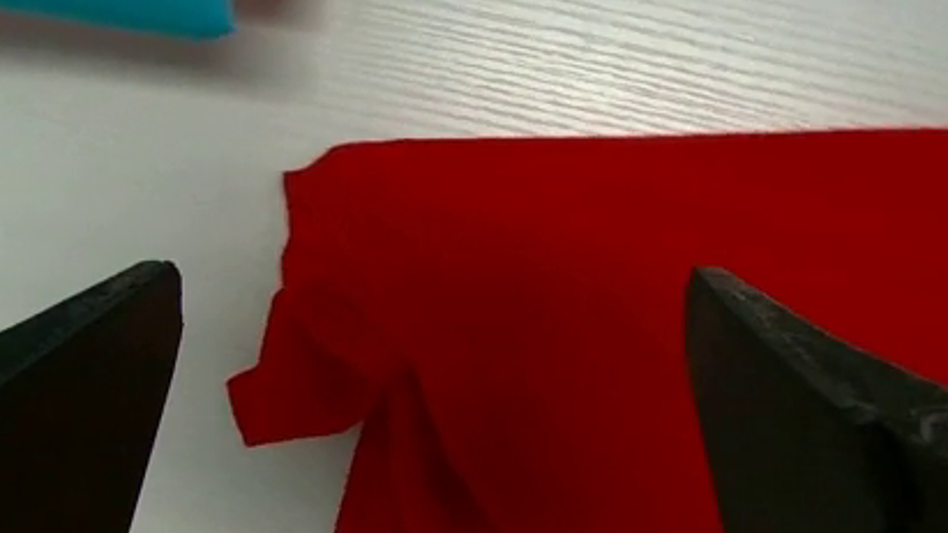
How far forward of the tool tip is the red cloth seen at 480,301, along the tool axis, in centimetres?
6.2 centimetres
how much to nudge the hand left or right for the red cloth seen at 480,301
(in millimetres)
right: 11 millimetres
